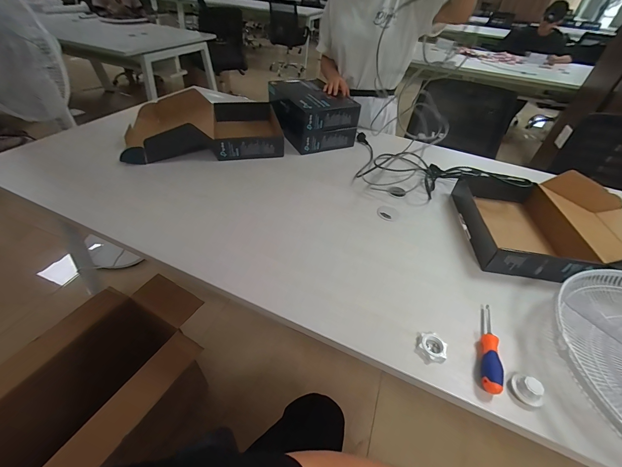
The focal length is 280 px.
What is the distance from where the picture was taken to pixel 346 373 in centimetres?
126.4

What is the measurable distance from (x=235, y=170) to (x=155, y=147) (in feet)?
0.873

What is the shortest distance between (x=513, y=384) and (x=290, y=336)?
0.997 metres

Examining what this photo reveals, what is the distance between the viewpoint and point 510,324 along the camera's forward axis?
590 millimetres

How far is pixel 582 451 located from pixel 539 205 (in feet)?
2.144

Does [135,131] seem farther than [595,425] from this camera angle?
Yes

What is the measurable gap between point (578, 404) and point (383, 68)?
1177mm

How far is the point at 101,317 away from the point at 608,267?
1.309 m

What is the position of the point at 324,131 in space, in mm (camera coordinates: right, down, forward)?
(49, -381, 1045)

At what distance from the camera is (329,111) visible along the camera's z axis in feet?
3.280

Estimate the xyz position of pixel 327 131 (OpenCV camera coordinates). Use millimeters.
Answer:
(63, -384, 1053)

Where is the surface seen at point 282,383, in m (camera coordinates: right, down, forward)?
(-0.133, 0.695, 1.302)

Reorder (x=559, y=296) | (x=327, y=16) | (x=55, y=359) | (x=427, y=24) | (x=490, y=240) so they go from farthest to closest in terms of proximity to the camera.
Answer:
(x=327, y=16), (x=427, y=24), (x=55, y=359), (x=490, y=240), (x=559, y=296)

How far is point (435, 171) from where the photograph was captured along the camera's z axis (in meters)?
0.992

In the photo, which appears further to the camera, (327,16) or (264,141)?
(327,16)

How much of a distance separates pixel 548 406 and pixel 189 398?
45.22 inches

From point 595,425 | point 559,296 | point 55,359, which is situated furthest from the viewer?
point 55,359

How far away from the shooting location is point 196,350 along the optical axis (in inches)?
30.49

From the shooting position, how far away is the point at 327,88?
44.08 inches

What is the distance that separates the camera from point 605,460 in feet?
1.389

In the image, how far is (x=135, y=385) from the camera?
0.676 m

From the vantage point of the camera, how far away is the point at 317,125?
1012 mm

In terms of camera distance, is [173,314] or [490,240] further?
[173,314]
